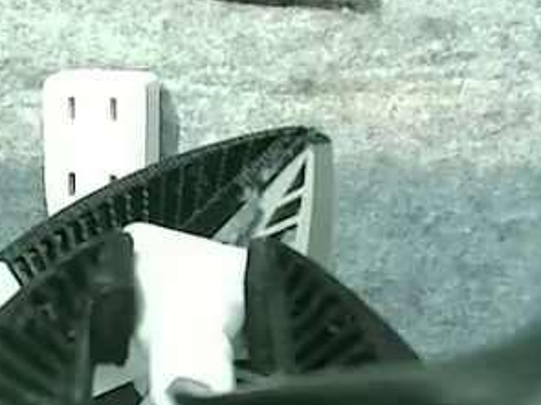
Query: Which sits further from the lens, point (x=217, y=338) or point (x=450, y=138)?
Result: point (x=450, y=138)
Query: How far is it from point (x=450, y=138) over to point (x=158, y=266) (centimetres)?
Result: 14.1 cm
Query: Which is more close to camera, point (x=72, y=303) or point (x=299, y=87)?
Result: point (x=72, y=303)
